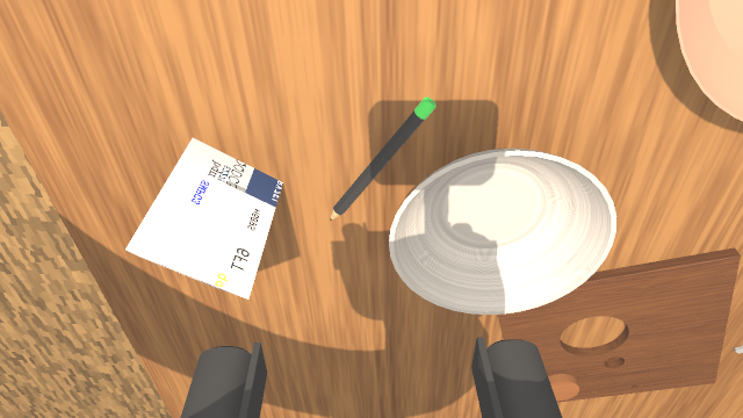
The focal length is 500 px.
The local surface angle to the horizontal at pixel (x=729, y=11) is 0°.
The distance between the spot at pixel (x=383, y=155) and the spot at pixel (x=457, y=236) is 85 mm.
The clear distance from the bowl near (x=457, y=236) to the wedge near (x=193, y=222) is 70 mm.
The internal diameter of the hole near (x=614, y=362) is 17 mm.
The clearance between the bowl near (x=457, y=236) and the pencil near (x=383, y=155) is 25 mm.
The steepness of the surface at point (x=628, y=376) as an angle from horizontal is 0°.
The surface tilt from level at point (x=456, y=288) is 57°.
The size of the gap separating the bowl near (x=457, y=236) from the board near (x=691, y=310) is 29 mm.
